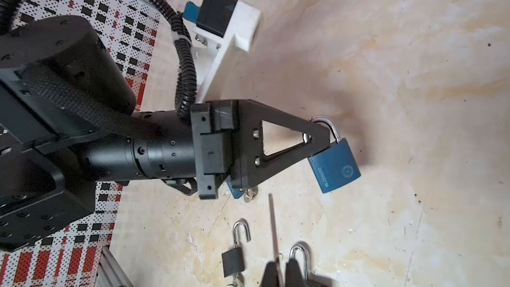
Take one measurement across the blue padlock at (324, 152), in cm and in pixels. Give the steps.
True size ≈ 3.6 cm
Edges: (308, 160), (347, 143)
Size in pixels = √((347 − 308)² + (160 − 143)²) = 43 px
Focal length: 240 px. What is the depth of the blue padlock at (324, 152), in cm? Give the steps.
Depth = focal length × true size ÷ size in pixels = 240 × 3.6 ÷ 43 = 20.1 cm
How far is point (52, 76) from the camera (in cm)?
13.2
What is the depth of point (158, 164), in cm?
19.1
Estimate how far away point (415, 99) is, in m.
0.210
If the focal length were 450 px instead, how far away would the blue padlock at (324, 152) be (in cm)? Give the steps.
Depth = focal length × true size ÷ size in pixels = 450 × 3.6 ÷ 43 = 37.7 cm
